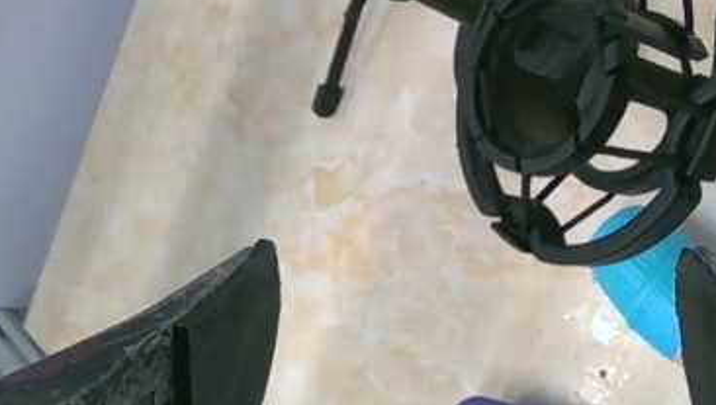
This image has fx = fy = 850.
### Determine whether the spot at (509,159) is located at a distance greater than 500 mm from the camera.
No

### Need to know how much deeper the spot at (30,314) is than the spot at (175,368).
About 710 mm

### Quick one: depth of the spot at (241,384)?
About 130 mm

